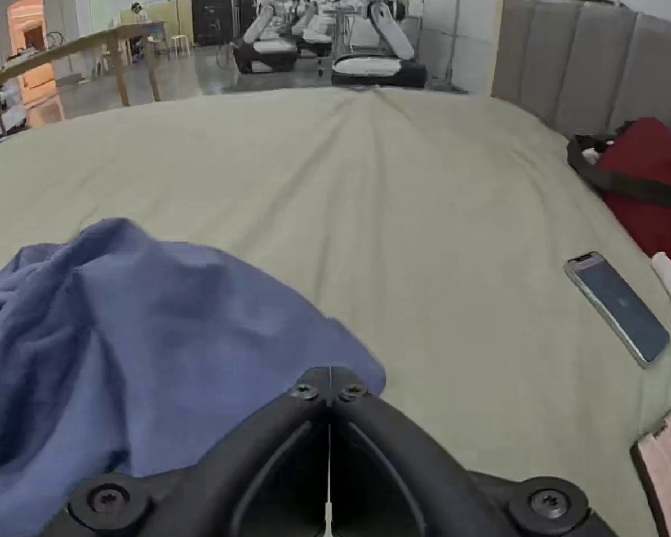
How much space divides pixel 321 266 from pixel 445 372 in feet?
0.44

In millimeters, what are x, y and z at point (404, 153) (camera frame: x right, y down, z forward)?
(106, -173, 457)

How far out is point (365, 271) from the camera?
272 mm

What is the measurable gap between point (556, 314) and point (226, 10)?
26.985 feet

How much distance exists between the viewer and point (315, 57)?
3.79 metres

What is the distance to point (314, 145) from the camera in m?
0.47

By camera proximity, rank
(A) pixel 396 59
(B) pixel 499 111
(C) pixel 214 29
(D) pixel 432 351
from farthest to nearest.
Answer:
(C) pixel 214 29 → (A) pixel 396 59 → (B) pixel 499 111 → (D) pixel 432 351

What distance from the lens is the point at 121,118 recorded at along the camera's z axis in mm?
655

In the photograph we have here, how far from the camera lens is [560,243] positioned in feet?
1.00

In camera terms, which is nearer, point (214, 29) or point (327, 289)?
point (327, 289)

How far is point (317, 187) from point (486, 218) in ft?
0.66

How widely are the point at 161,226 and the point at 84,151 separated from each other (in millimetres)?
422

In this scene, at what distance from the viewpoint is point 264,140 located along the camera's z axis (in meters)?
0.49

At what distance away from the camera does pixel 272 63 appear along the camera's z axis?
9.565 feet

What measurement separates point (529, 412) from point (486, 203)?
259 mm

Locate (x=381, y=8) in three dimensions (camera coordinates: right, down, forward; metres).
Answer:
(0.325, -1.778, 1.694)

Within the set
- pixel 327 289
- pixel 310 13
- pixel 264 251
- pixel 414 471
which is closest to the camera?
pixel 414 471

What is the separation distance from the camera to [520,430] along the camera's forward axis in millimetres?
170

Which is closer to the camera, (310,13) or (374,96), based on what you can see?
(374,96)

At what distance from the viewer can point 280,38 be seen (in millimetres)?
3041

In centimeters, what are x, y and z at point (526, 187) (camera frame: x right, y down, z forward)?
(27.5, -11.0, 39.7)

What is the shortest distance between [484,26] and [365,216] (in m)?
2.81

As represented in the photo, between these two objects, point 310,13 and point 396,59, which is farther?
point 310,13
